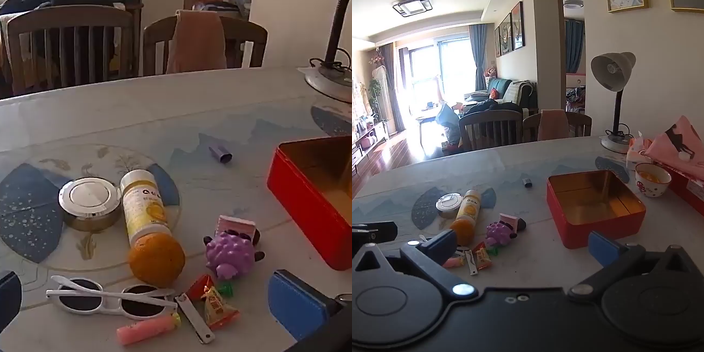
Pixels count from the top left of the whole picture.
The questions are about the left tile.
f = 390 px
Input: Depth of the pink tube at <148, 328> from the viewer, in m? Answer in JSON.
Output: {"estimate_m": 0.327}
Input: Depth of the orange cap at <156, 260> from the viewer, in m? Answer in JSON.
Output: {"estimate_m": 0.354}
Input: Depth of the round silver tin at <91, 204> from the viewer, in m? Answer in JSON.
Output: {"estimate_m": 0.439}
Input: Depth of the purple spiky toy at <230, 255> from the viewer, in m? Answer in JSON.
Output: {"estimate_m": 0.363}
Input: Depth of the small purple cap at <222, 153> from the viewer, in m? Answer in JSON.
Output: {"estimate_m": 0.554}
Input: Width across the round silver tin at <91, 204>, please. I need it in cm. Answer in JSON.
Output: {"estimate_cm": 7.0}
